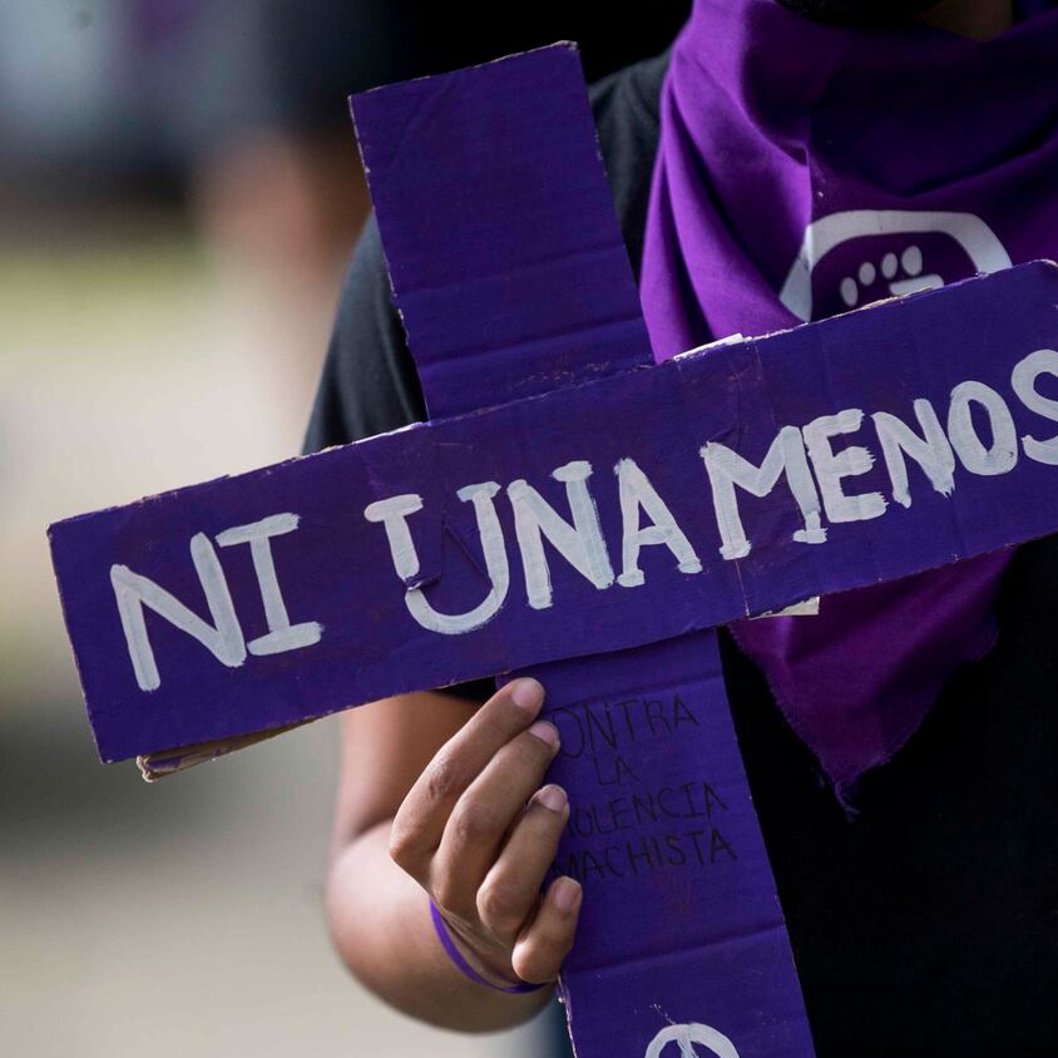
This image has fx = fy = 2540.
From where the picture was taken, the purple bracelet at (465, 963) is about 82.1 centimeters away.
